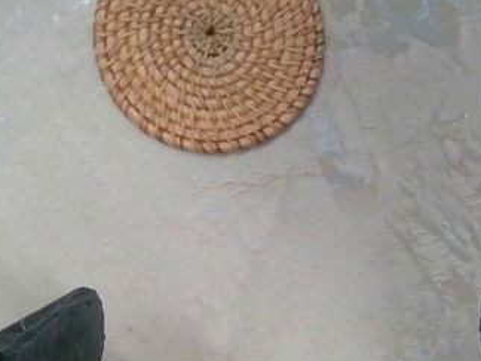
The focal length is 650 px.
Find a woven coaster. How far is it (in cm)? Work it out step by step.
Pixel: (210, 31)
Endpoints: (95, 37), (324, 37)
Size in pixels = 324 - 95 = 229 px
Real size: about 10.7 cm
Distance from the camera = focal length * real size / size in pixels = 650 * 10.7 / 229 = 30.4 cm
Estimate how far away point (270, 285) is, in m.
0.316
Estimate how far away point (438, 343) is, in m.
0.325
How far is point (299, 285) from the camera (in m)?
0.317
